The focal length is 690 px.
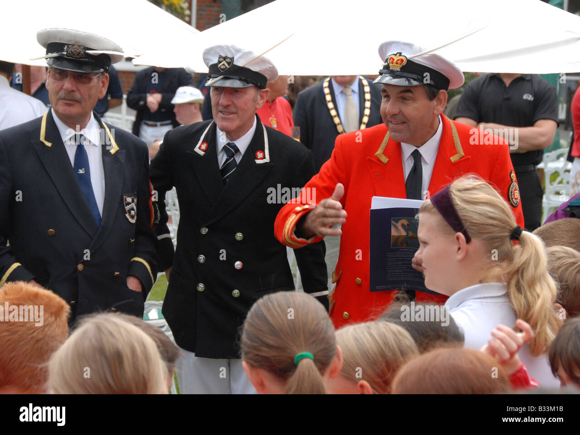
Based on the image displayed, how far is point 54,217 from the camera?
3.13 m

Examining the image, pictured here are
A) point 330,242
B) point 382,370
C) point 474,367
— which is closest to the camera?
point 474,367

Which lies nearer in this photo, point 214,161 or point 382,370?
point 382,370

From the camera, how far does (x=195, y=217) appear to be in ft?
11.3

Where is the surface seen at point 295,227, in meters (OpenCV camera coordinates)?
(0.03, 0.05, 3.05)

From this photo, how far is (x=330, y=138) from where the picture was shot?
235 inches

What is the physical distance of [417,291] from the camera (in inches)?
121

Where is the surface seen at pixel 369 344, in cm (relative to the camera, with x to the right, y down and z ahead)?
(25, 40, 215)

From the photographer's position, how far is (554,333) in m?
2.47

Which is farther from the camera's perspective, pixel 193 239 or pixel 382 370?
pixel 193 239

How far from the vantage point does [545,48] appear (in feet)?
12.2

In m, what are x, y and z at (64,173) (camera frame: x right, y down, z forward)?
(-1.04, -0.20, 3.17)

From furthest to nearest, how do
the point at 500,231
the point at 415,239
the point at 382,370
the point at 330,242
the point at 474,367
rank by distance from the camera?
1. the point at 330,242
2. the point at 415,239
3. the point at 500,231
4. the point at 382,370
5. the point at 474,367

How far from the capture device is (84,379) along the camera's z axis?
1.80 metres

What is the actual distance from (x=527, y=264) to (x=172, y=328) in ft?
5.98

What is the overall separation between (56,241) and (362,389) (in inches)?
67.5

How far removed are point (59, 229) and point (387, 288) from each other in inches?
59.7

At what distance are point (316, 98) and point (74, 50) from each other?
3103 mm

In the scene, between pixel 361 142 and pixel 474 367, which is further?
pixel 361 142

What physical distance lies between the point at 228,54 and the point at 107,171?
2.72 ft

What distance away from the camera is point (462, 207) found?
2596mm

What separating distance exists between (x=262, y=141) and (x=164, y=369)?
166 cm

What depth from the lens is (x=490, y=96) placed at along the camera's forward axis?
5833mm
